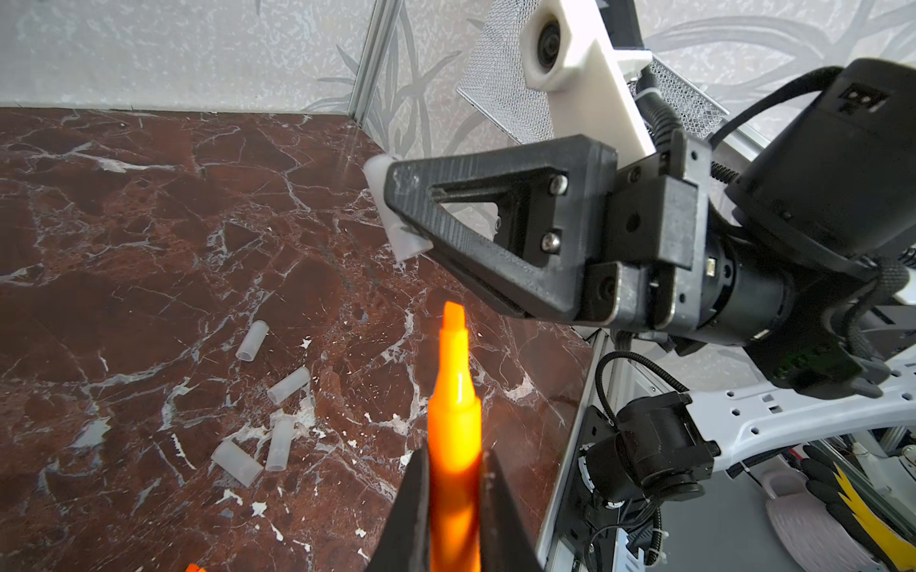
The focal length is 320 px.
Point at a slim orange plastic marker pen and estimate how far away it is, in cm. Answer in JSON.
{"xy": [453, 415], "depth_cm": 8.0}
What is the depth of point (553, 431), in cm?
44.0
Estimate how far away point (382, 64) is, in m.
0.712
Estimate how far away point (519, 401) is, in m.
0.443
